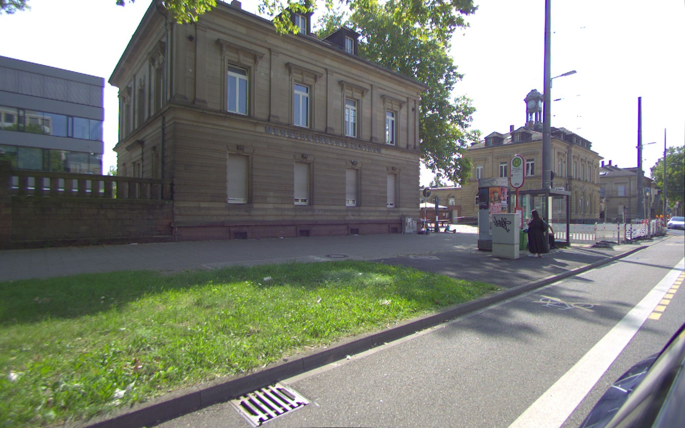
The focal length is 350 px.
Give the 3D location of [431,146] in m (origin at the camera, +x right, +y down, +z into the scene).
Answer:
(7.87, -5.13, 29.73)

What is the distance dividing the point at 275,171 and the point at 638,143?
131 ft

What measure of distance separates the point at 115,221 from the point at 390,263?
390 inches

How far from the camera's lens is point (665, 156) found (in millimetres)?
78980

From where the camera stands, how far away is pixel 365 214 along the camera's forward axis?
20729 millimetres

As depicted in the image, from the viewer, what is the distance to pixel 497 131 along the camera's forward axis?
158ft

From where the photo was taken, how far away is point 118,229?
41.5ft

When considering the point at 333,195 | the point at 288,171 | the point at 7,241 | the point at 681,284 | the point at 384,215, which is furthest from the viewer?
the point at 384,215

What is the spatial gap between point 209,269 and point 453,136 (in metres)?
30.5

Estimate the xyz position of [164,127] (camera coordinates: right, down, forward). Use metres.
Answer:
(-7.25, -3.32, 14.82)

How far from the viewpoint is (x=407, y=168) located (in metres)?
23.2

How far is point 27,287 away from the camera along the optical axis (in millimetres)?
5826

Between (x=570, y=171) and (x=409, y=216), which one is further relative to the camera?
(x=570, y=171)

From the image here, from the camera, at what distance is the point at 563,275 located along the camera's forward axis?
29.2ft

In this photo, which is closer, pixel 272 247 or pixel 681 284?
pixel 681 284

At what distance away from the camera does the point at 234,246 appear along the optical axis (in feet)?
41.2

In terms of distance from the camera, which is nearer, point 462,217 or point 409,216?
point 409,216

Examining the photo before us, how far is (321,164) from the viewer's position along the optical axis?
18552 mm

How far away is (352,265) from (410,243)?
7.64 m

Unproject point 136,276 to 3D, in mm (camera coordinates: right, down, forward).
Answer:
(-3916, 1254, 6879)

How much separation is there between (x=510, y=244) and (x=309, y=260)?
668cm

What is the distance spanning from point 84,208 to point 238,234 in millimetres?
5658

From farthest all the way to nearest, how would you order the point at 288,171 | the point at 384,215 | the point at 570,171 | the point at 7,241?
the point at 570,171
the point at 384,215
the point at 288,171
the point at 7,241
